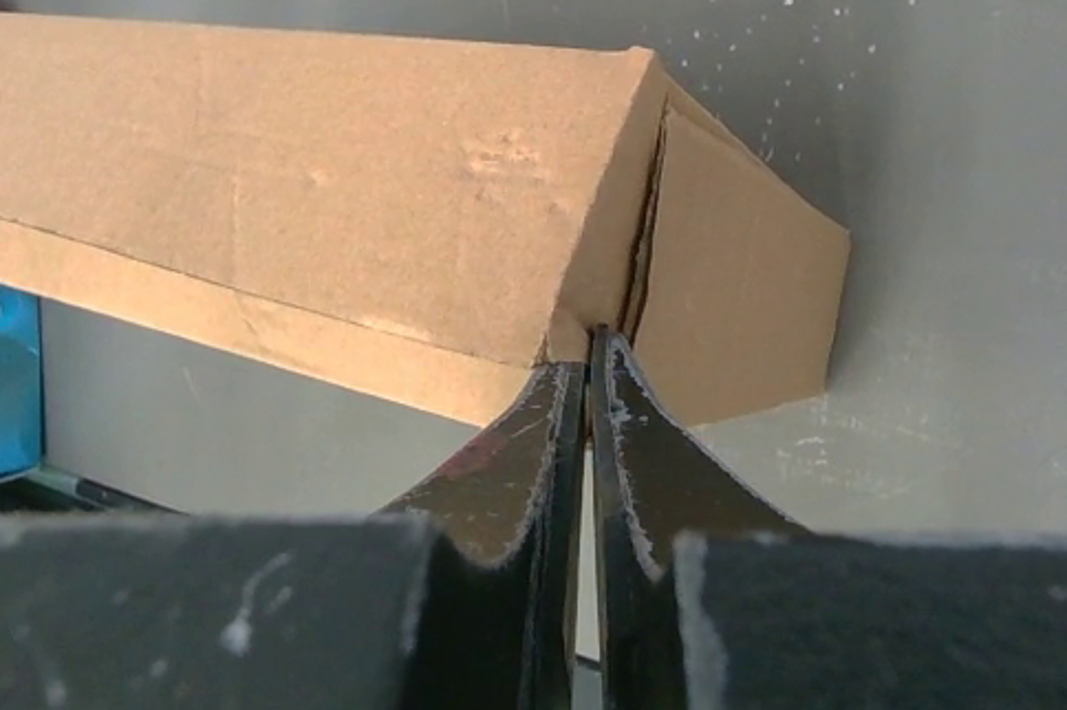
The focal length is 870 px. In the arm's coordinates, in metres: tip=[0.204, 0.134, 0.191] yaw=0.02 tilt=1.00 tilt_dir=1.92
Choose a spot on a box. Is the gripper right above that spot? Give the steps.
Box: pixel (400, 219)
Where the gripper would land: (591, 349)
Offset right in the picture: about -0.026 m
Offset up in the picture: about 0.022 m
Picture right, in the arm's axes = (cos(yaw), sin(yaw)) = (cos(0.02), sin(0.02)) = (1.000, 0.020)
Picture up, in the arm's axes = (-sin(yaw), cos(yaw)) = (-0.020, 1.000)
Move = offset right * picture right + offset up * picture up = -0.026 * (1.000, 0.020) + 0.022 * (-0.020, 1.000) = (-0.026, 0.021) m
Goal = tip + move = (0.204, 0.134) + (-0.026, 0.021) = (0.178, 0.155) m
Distance to move = sqrt((-0.026)^2 + 0.021^2) = 0.033 m
Lined up (within 0.02 m)? 0.033 >= 0.02, so no
